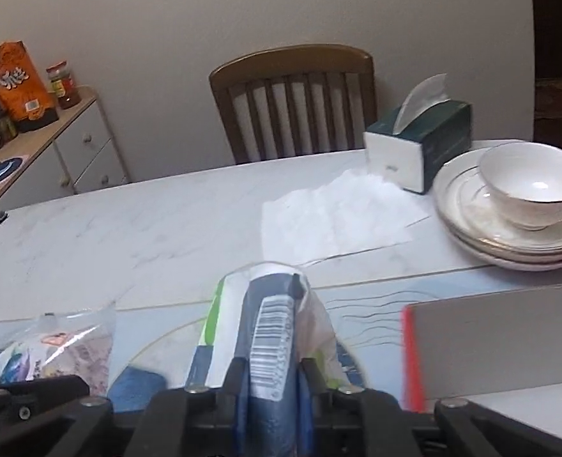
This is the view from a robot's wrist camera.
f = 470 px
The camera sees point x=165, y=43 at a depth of 1.251 meters.
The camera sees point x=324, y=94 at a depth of 1.278 meters.
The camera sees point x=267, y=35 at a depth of 1.230 meters.
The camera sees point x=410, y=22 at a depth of 1.181 meters.
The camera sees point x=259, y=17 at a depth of 1.203 meters.
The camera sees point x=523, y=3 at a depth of 1.104 meters.
